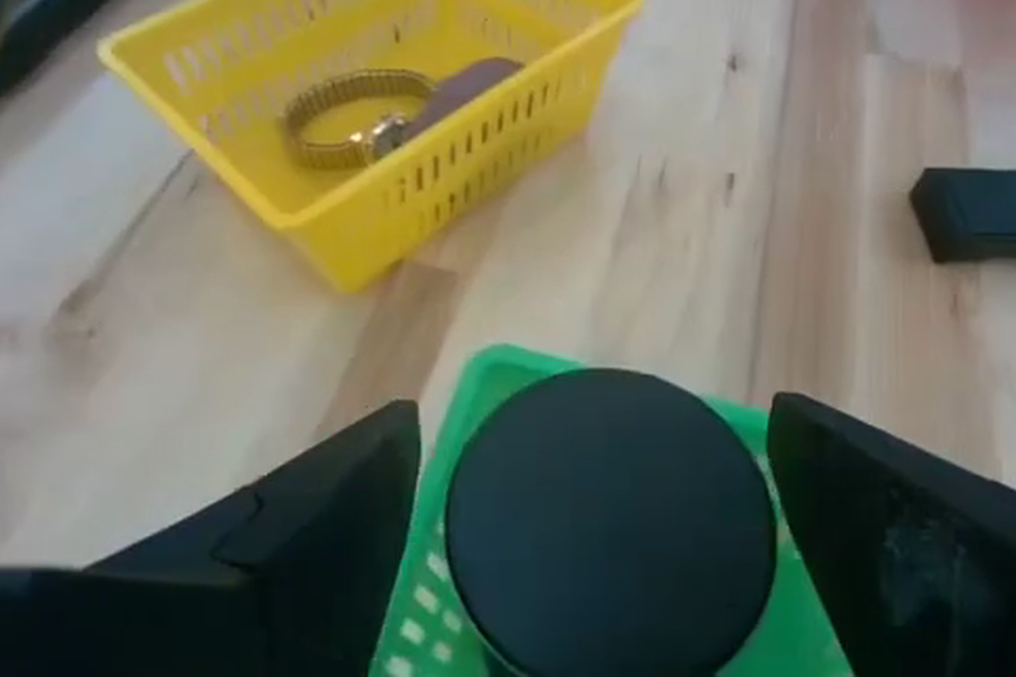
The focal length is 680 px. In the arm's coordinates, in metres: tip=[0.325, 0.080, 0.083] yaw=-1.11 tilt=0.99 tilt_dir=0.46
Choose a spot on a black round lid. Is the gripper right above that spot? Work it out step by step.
Black round lid: at (608, 497)
Going straight down, the gripper lands at: (603, 424)
Gap right in the picture ≈ 0.000 m
Gap up in the picture ≈ -0.017 m
Picture right, in the arm's axes = (cos(yaw), sin(yaw)) = (cos(-1.11), sin(-1.11)) = (0.445, -0.896)
Picture up, in the arm's axes = (-sin(yaw), cos(yaw)) = (0.896, 0.445)
Move = gap right × picture right + gap up × picture up = 0.000 × (0.445, -0.896) + (-0.017) × (0.896, 0.445) = (-0.015, -0.008) m
Goal = tip + move = (0.325, 0.080) + (-0.015, -0.008) = (0.310, 0.072) m
Length of the move = √((-0.015)² + (-0.008)²) = 0.017 m
Lined up (within 0.02 m)? 0.017 < 0.02, so yes
